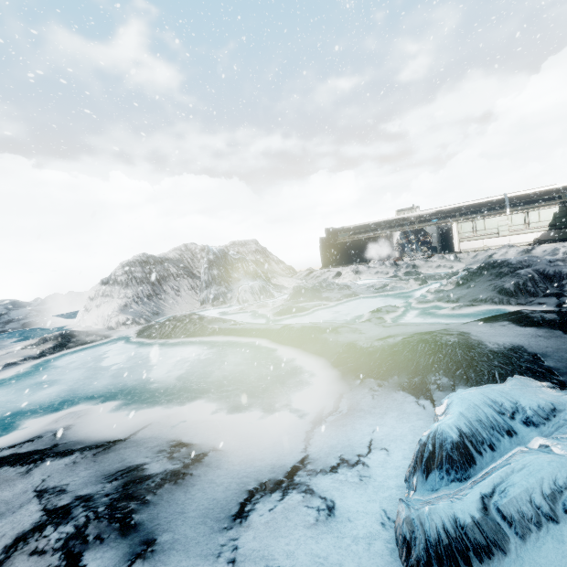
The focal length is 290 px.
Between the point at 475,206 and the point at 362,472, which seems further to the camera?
the point at 475,206

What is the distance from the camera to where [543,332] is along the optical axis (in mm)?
6526

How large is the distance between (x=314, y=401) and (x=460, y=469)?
327cm

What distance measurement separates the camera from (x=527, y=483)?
2.69 meters

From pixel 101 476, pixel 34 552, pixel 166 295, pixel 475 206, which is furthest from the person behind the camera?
pixel 475 206

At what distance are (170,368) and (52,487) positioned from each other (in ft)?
20.8

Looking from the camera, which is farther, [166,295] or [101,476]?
[166,295]

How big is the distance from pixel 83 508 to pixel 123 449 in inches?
64.6

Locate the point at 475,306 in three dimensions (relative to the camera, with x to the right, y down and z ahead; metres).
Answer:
(7.46, 0.92, 11.43)

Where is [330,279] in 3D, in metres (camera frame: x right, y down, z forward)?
(4.44, -0.36, 27.65)

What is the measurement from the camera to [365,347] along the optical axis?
783 cm

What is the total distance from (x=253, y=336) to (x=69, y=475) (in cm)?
770

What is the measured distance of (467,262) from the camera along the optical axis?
24.1 m

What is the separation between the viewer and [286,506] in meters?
3.33

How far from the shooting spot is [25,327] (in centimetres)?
2721

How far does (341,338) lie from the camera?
9109 mm

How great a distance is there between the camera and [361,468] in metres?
3.87

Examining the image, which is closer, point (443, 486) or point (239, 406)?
point (443, 486)

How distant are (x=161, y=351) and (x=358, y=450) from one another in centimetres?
1059

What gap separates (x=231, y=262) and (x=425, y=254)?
19252 mm

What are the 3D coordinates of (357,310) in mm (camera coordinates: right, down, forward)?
(3843, 1426, 15318)

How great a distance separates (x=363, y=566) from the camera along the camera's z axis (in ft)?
8.53

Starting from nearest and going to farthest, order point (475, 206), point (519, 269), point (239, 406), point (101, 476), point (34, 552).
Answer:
point (34, 552) → point (101, 476) → point (239, 406) → point (519, 269) → point (475, 206)
